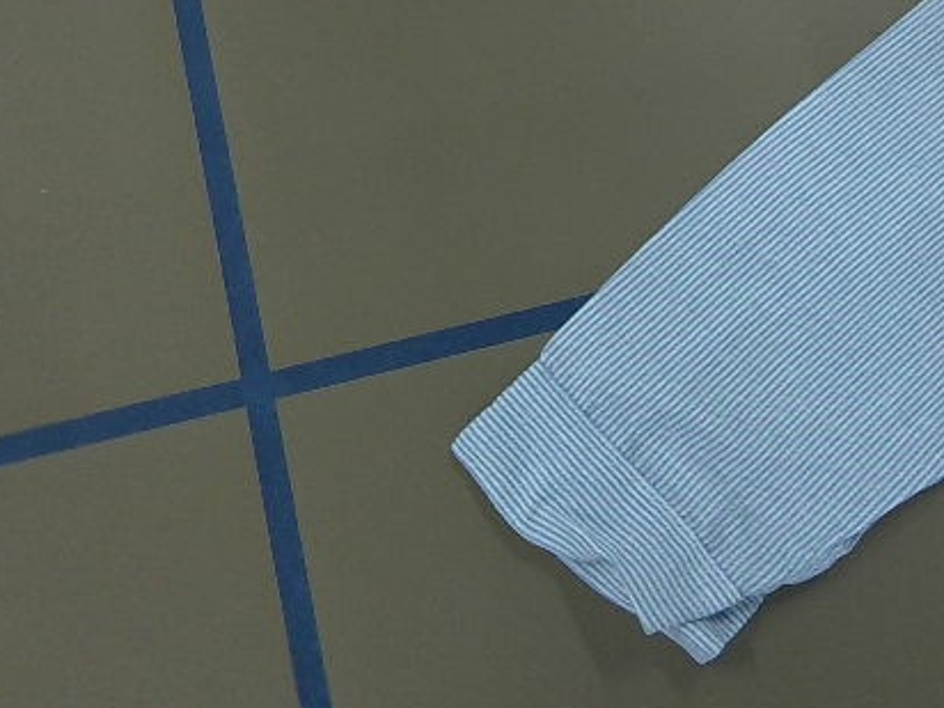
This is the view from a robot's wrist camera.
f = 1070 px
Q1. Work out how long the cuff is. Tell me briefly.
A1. I'd guess 11.3 cm.

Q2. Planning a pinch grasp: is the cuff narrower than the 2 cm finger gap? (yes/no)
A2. No.

